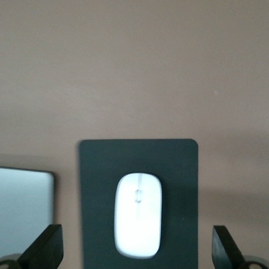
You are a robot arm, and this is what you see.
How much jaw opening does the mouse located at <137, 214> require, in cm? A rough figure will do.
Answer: I'd put it at 6 centimetres.
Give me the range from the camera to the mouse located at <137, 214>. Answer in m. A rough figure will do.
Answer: The mouse located at <137, 214> sits about 0.33 metres away.
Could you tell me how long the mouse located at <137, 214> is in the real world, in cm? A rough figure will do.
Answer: Approximately 11 centimetres.
